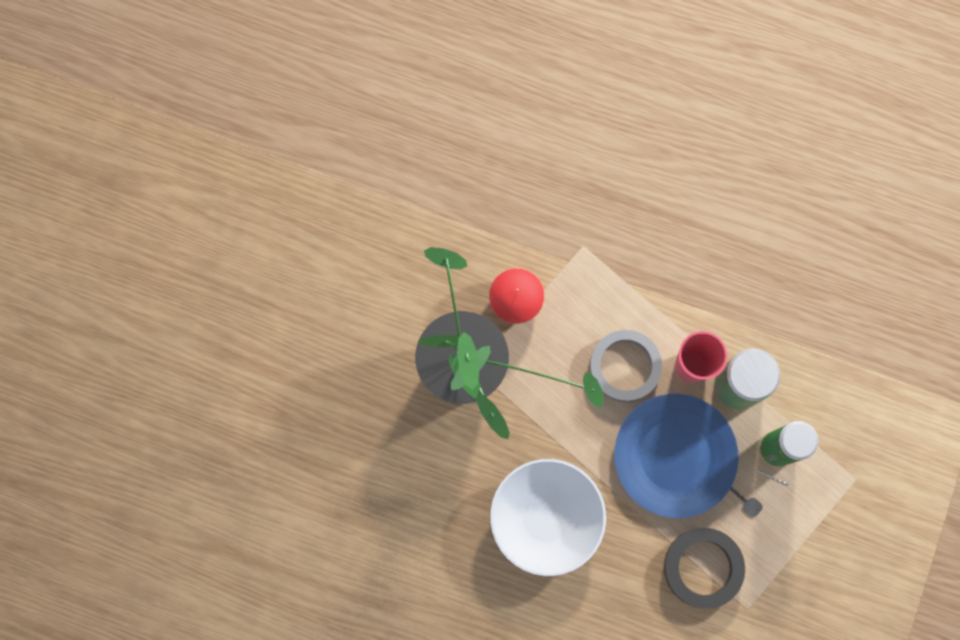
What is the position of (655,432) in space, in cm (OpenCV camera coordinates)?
(25.6, 16.4, 191.3)

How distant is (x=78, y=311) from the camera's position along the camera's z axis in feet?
6.40

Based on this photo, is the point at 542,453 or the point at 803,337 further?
the point at 803,337

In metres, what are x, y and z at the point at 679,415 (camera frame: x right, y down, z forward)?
(0.292, 0.140, 1.914)

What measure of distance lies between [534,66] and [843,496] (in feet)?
4.54

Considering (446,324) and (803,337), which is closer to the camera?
(446,324)

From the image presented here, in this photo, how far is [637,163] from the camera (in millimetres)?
2895

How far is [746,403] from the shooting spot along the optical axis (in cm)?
184.9

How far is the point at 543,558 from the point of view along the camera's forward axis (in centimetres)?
186.9

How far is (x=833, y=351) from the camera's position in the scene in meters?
2.82

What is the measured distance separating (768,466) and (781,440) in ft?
0.44

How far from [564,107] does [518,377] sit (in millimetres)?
1141

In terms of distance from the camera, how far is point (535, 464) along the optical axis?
6.125ft

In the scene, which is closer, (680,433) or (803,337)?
(680,433)

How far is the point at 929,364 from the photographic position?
2.81 meters

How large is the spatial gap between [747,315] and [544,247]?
1.520 feet

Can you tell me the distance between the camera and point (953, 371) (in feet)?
9.22
